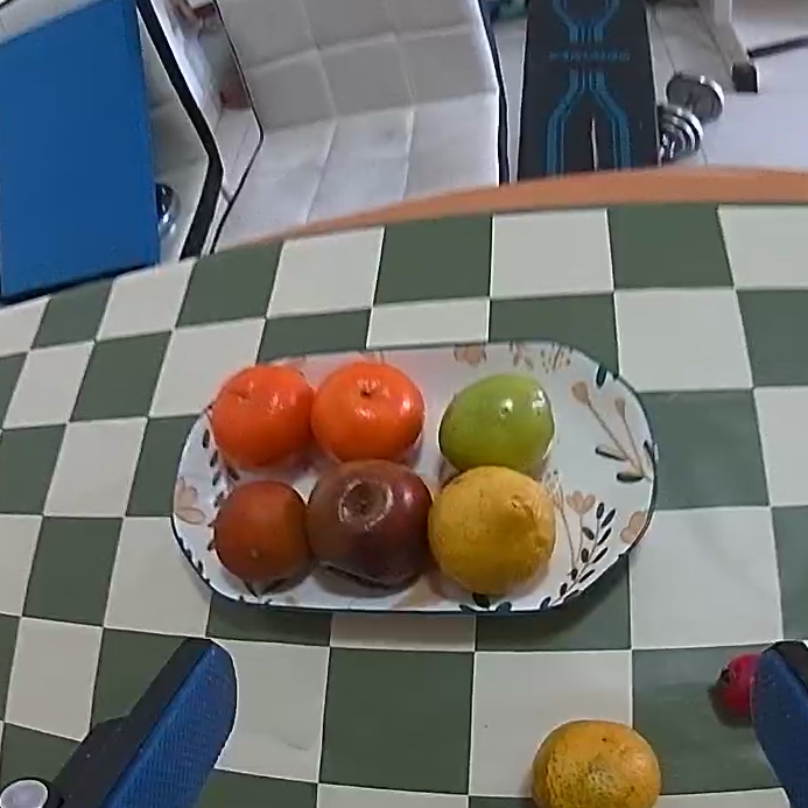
1. Taking the yellow citrus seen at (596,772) as the fixed target, in which direction, right or left, must the dark red apple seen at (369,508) travel within the frame?
1) right
2) left
1
2. Looking through the camera, how would the patterned plate seen at (602,462) have to move, left/right, up/down and forward/back, to end up at the dark red apple seen at (369,508)?
1) left 4.7 inches, down 0.9 inches and back 1.9 inches
2) right 4.7 inches, up 0.9 inches and back 1.9 inches
3) left 4.7 inches, up 0.9 inches and back 1.9 inches
4) right 4.7 inches, down 0.9 inches and back 1.9 inches
1
3. Would the robot find the dark red apple too wide for its fingers, which open to 1.1 inches?
1) No
2) Yes
2
4. In this photo, which way must the yellow citrus travel vertically to reach the patterned plate seen at (602,462): up or down?
1) up
2) down
1
